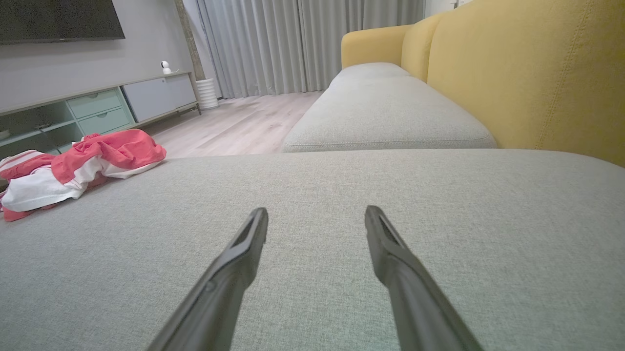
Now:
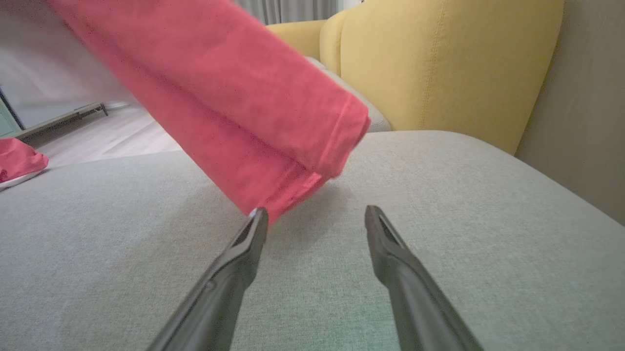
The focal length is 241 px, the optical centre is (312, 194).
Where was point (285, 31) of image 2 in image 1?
[367, 38]
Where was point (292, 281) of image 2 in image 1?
hidden
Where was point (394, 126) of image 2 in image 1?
[502, 144]
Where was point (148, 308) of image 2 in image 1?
[274, 318]
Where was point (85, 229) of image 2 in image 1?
[208, 224]
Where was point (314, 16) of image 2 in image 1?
[398, 22]
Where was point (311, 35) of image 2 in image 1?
[394, 40]
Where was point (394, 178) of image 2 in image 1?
[534, 209]
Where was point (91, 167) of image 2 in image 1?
[203, 163]
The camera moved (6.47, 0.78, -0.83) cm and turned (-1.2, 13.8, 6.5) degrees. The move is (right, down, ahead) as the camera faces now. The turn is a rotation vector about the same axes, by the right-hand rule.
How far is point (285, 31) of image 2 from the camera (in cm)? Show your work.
Match in image 1: (367, 38)
Lens distortion: small
Without the rotation = (367, 38) rotated by (1.2, -13.8, -6.5) degrees = (290, 31)
Disparity in x = 290 - 285 = 5 px, too small to triangulate
Estimated depth ≈ 241.9 cm
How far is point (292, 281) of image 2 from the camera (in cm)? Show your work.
Match in image 1: hidden, so can't triangulate
Estimated depth ≈ 19.1 cm
